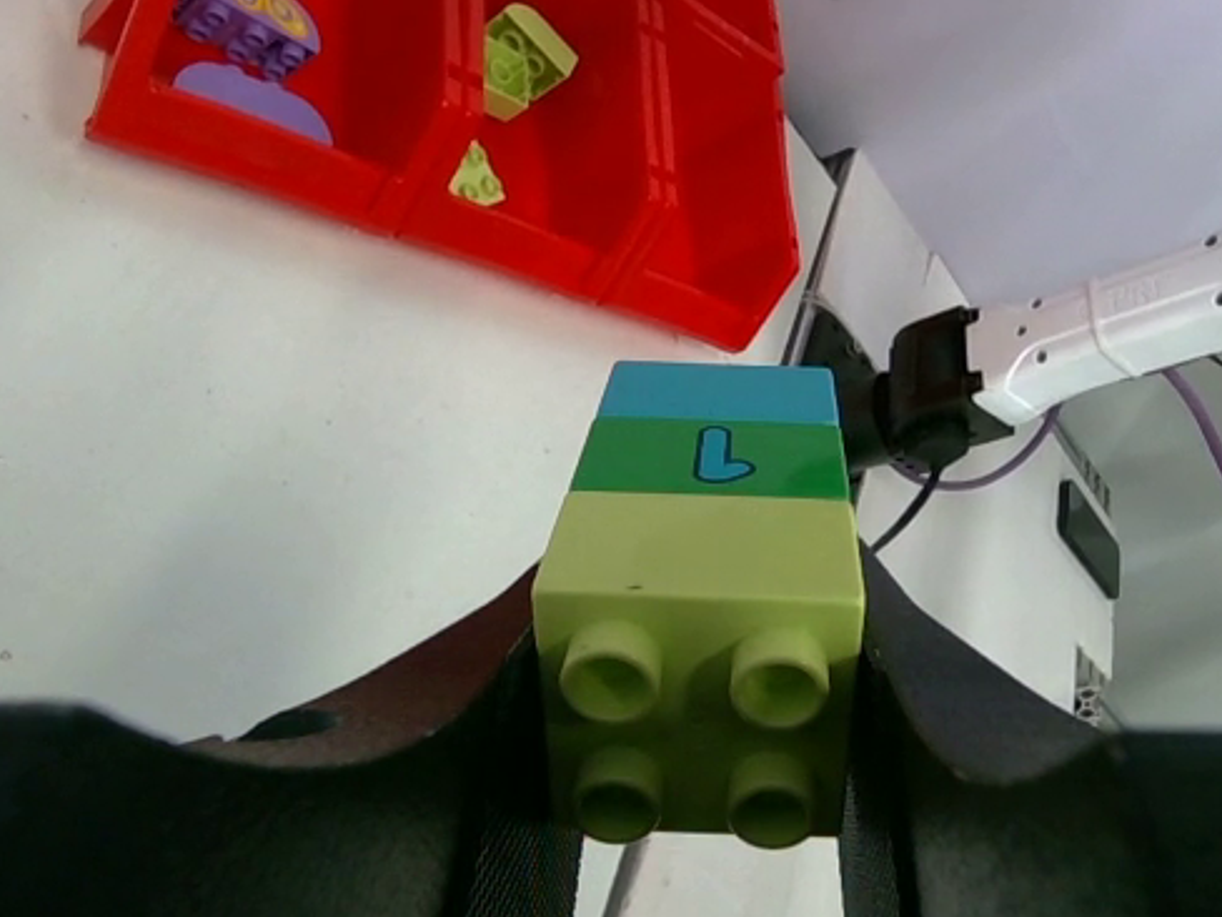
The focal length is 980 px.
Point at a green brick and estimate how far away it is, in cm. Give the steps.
Location: (634, 454)
Endpoints: (585, 454), (843, 463)
Apparent size = √((843 - 585)² + (463 - 454)²) = 258 px
Real size ≈ 3.0 cm
Depth = focal length · real size / apparent size = 980 · 3.0 / 258 = 11.4 cm
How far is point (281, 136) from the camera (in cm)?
38.1
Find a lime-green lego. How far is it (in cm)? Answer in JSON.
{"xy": [699, 617], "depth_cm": 9.1}
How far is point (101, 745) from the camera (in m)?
0.035
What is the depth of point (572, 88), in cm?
55.2
